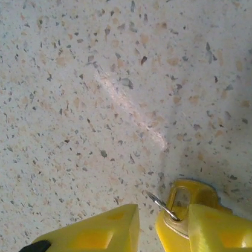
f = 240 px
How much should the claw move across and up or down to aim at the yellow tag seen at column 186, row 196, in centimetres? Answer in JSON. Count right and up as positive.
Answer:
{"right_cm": 1.0, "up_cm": 0.3}
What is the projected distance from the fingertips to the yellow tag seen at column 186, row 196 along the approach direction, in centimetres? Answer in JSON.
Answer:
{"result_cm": 0.7}
